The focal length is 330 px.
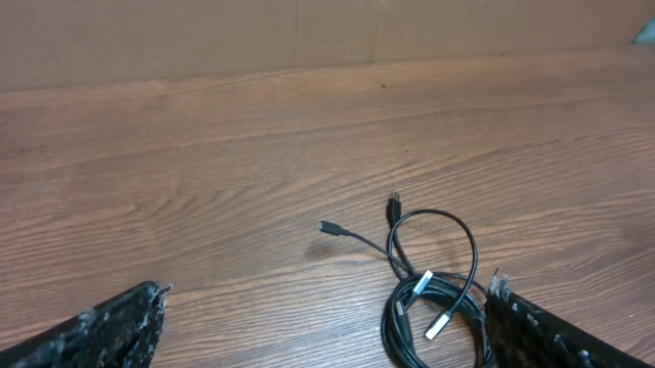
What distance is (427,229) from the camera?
0.41 m

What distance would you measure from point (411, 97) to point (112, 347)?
56.9cm

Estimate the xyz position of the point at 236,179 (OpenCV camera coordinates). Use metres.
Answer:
(-0.119, -0.007, 0.431)

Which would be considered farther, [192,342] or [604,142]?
[604,142]

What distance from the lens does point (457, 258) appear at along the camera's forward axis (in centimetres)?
39.0

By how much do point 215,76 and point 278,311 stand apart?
0.42 meters

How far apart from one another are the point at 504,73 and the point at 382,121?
31.7cm

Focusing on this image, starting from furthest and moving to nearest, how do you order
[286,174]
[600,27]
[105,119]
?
[600,27] → [105,119] → [286,174]

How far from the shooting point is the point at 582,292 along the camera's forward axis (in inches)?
14.79

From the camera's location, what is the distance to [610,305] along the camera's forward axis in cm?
37.0

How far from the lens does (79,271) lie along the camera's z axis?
1.116 ft

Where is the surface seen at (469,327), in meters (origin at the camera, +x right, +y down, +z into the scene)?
(0.145, 0.147, 0.340)

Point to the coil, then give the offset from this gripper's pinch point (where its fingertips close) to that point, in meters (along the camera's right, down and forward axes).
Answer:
(435, 301), offset (0.114, 0.089, 0.254)

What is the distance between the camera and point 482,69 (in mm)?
658

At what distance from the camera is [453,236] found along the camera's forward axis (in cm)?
40.8

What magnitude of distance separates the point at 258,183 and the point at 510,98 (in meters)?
0.48

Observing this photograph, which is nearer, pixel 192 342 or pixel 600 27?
pixel 192 342

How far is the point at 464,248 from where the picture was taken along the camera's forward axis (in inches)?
15.66
